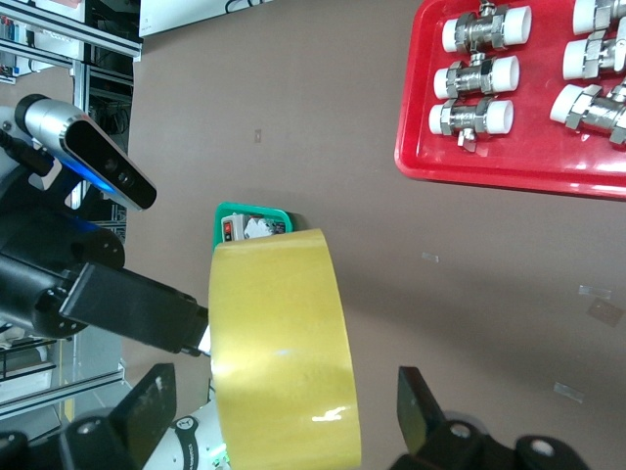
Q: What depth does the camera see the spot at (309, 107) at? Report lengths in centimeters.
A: 74.8 centimeters or so.
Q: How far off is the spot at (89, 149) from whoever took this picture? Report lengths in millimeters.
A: Looks like 215 millimeters.
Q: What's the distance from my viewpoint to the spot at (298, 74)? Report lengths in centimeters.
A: About 76.4 centimeters.
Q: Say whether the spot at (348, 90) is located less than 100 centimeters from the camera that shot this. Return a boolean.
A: true
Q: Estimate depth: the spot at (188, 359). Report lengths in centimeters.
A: 108.6 centimeters or so.
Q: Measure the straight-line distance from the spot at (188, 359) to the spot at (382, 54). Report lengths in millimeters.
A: It's about 934 millimeters.
